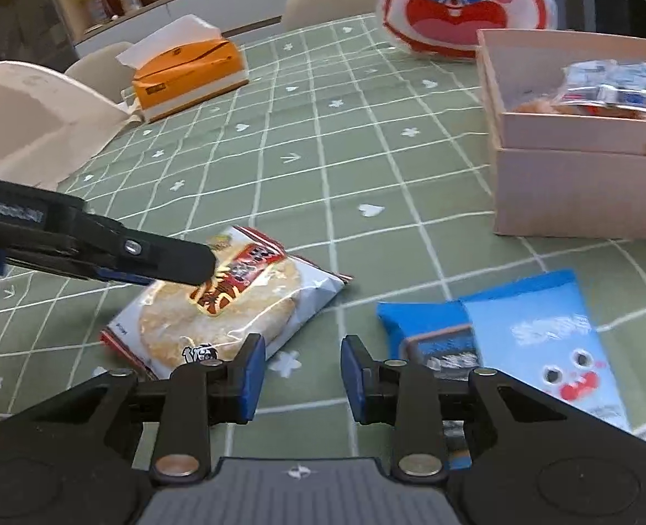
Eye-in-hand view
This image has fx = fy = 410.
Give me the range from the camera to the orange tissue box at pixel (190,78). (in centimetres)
49.8 centimetres
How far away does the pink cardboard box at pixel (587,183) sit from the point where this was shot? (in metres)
0.167 metres
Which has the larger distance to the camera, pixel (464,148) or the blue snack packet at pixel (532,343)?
Pixel (464,148)
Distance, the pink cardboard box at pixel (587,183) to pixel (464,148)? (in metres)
0.122 metres
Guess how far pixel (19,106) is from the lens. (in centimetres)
47.2 centimetres
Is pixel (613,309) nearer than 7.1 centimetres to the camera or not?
No
